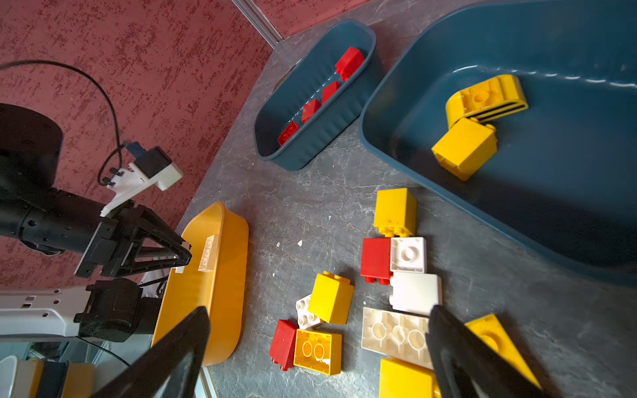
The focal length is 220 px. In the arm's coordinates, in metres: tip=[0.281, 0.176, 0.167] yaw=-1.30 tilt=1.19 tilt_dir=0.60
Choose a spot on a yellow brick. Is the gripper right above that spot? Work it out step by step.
Yellow brick: at (394, 217)
Where the gripper would land: (415, 336)
Offset right in the picture ≈ 0.009 m (measured in the arm's xy plane; from this camera angle, the point appears left of the landing spot)
Offset up in the picture ≈ 0.094 m
Picture right, in the arm's axes = (cos(yaw), sin(yaw)) = (cos(-1.30), sin(-1.30)) = (0.267, -0.964)
Picture up, in the arm's axes = (-sin(yaw), cos(yaw)) = (0.964, 0.267)
Move = offset right × picture right + offset up × picture up = 0.009 × (0.267, -0.964) + 0.094 × (0.964, 0.267) = (0.093, 0.016) m
Target = tip + move = (0.281, 0.176) + (0.093, 0.016) = (0.374, 0.192) m
Length of the move = √(0.093² + 0.016²) = 0.094 m
Lined up (within 0.02 m)? 0.094 ≥ 0.02, so no
